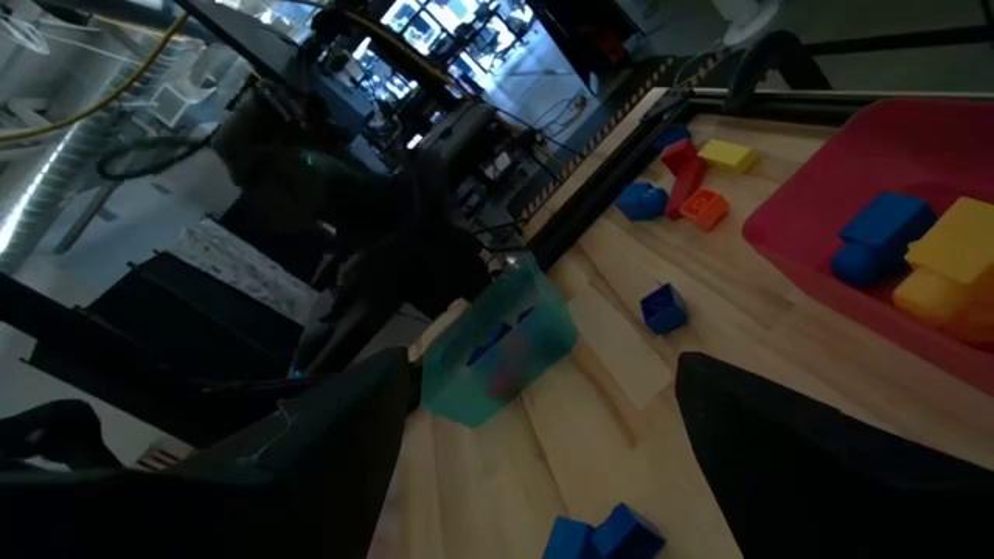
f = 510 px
Input: how far is the orange block @ column 705, row 207 in front of gripper along the direction its pointing
[inches]
Output: 14.6 inches
Input: distance left right from fingers to the small blue block @ column 663, row 308 (inches)?
Output: 5.0 inches to the right
Input: L/R offset to the orange block @ column 705, row 207 from the tips (inches)?
Output: 7.1 inches to the right
Input: Approach-axis distance from fingertips to the small blue block @ column 663, row 308, please. [inches]
Output: 11.7 inches
